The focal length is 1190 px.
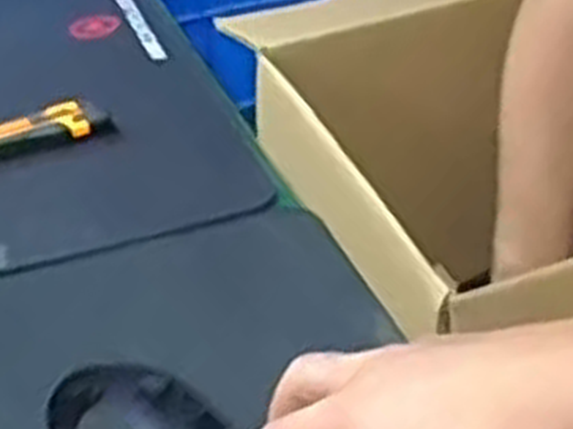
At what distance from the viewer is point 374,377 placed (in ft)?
1.407

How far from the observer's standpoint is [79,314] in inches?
28.00

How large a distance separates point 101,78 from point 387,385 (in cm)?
70.7

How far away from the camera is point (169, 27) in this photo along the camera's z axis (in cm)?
112.6

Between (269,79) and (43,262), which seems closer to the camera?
(43,262)

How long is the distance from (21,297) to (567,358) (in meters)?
0.448

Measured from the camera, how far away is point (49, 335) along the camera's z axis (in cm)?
69.6

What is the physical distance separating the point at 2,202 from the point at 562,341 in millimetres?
578

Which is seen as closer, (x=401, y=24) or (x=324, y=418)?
(x=324, y=418)

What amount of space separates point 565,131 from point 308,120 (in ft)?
0.640

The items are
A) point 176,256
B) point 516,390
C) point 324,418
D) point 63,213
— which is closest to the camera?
point 516,390

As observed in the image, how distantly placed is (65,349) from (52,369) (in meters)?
0.019

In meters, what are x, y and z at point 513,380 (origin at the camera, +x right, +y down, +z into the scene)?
(0.074, 0.054, 0.387)

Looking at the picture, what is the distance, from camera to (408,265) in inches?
26.22

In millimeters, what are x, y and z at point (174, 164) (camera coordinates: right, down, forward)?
(-84, -37, 900)

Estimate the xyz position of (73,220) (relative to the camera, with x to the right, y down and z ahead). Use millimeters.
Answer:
(-151, 4, 847)

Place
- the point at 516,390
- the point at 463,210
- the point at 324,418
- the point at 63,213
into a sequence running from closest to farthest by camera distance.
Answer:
the point at 516,390, the point at 324,418, the point at 63,213, the point at 463,210

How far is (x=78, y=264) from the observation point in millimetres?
790

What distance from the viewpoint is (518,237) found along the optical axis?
34.35 inches

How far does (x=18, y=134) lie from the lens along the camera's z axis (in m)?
0.939

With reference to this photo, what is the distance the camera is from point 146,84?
1041 mm

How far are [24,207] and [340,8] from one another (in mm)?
321

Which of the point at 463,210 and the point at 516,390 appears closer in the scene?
the point at 516,390
